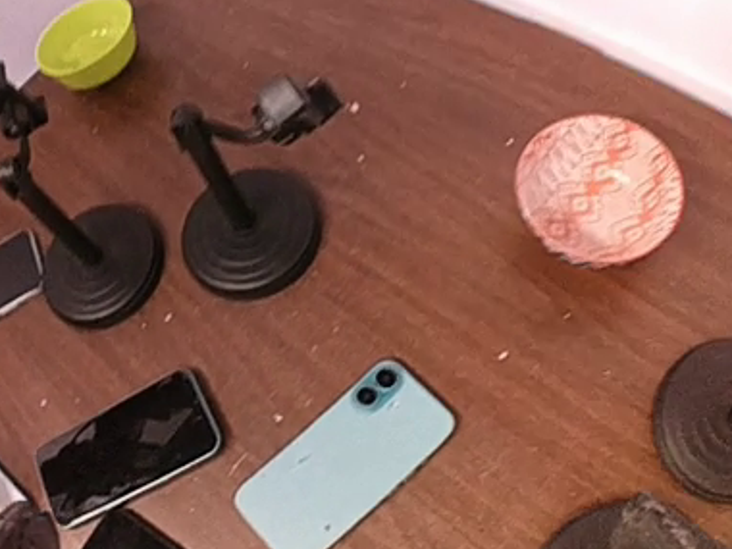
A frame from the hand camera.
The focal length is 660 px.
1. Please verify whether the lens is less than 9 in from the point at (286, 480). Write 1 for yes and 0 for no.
0
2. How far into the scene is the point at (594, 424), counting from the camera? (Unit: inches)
16.1 in
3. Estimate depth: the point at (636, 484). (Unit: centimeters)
38.8 cm
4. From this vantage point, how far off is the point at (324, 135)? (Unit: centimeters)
54.7 cm
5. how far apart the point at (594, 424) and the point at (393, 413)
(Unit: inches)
5.3 in
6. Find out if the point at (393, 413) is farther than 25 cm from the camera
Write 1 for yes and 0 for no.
1
